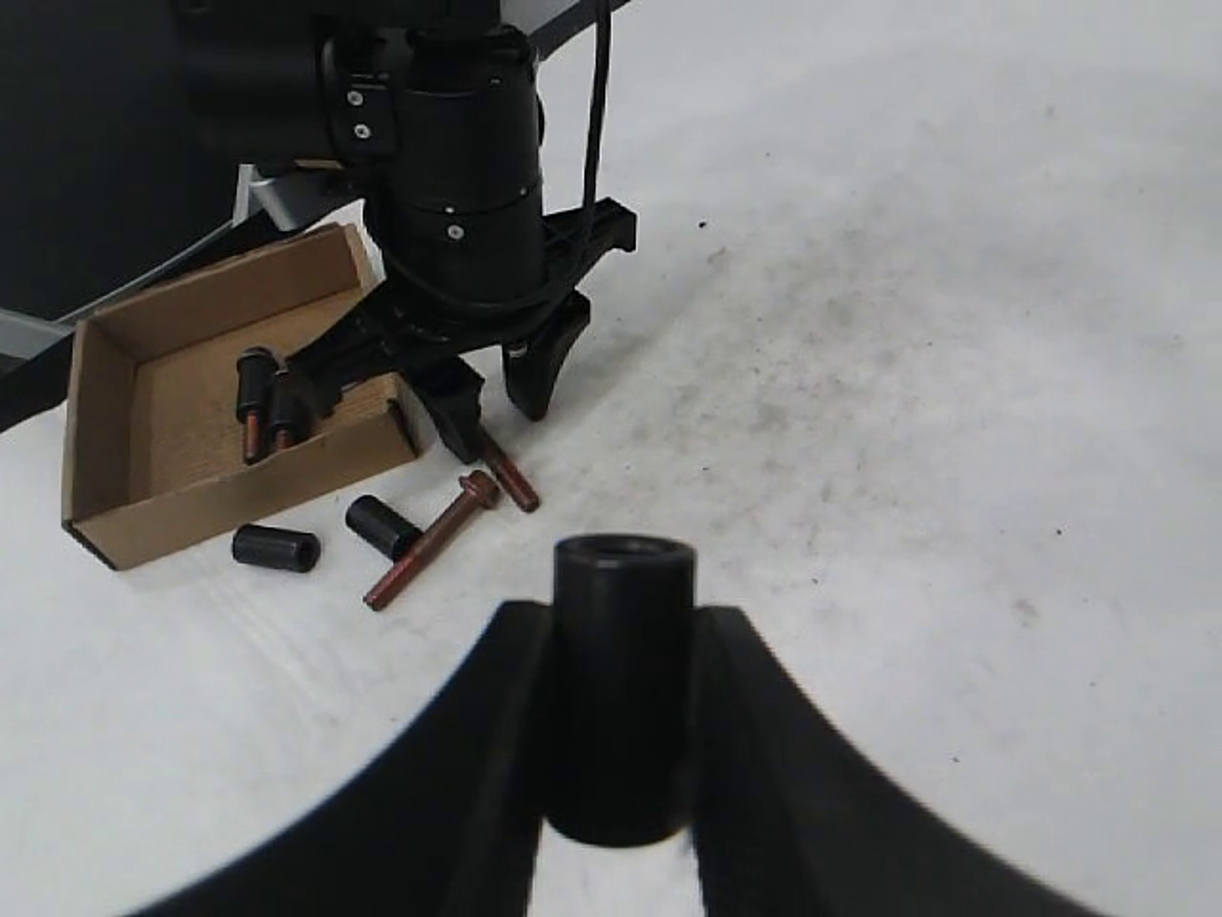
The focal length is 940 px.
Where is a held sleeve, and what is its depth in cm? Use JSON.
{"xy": [621, 709], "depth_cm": 10.8}
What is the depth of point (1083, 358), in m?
0.41
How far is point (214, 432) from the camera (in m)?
0.49
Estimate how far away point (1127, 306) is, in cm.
42.9
